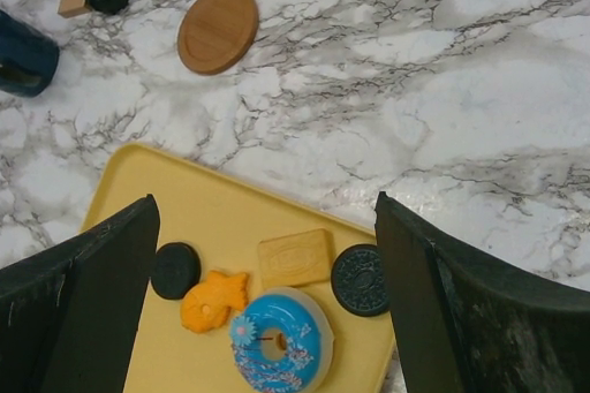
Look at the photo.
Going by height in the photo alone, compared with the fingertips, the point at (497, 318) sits lower.
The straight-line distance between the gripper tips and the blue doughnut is 0.16 m.
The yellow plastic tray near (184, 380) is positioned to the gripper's left.
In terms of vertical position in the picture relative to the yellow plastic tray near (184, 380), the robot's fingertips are further up.
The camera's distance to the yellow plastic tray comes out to 0.35 m.
